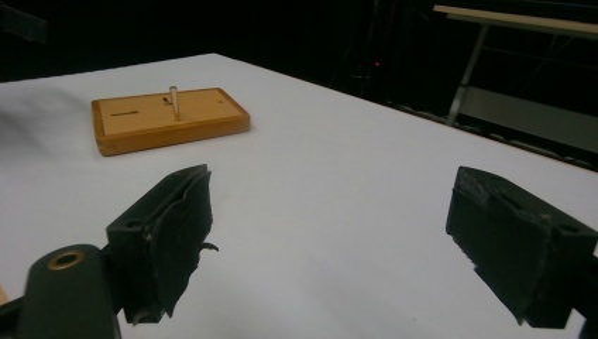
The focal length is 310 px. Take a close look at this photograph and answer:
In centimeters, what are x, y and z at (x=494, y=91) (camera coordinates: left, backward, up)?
(-107.1, -166.5, 42.7)

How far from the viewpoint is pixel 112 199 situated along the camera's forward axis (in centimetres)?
26.6

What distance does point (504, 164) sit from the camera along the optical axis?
384 millimetres

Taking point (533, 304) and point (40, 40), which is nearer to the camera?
point (533, 304)

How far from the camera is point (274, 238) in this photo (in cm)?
24.5

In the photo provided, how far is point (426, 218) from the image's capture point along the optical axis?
11.08 inches

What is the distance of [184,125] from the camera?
1.156 feet

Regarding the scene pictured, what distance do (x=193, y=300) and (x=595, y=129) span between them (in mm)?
2057

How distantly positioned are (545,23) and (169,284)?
4.632 ft

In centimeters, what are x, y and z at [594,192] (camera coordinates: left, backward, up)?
(-33.4, -34.4, -2.7)

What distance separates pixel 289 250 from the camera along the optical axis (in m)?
0.235

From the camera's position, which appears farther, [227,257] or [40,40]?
[40,40]

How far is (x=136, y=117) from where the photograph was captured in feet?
1.165

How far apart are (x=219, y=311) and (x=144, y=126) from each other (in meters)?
0.236

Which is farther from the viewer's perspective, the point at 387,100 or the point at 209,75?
the point at 387,100

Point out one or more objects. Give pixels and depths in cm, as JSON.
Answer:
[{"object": "board", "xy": [169, 119], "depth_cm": 36.0}]

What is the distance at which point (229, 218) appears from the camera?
10.21 inches

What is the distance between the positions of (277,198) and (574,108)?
1917 mm
